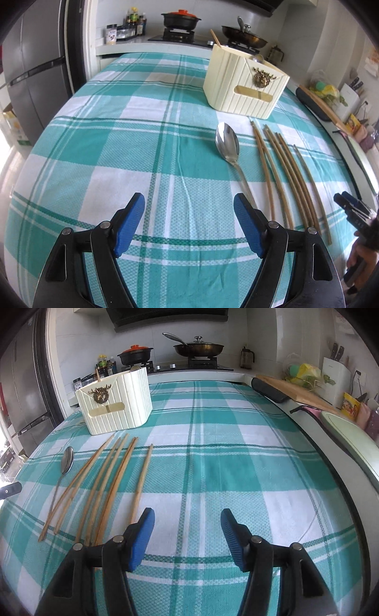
Operator: Given the cream ribbed utensil holder near (243,87) and the tablecloth near (118,147), return the one closer to the camera.
Robot: The tablecloth
Operator: Figure out whether pixel (77,84) or the metal spoon near (228,147) is nearer the camera.
Robot: The metal spoon near (228,147)
Operator: Estimate the distance between the camera and pixel (302,153).
Robot: 265 mm
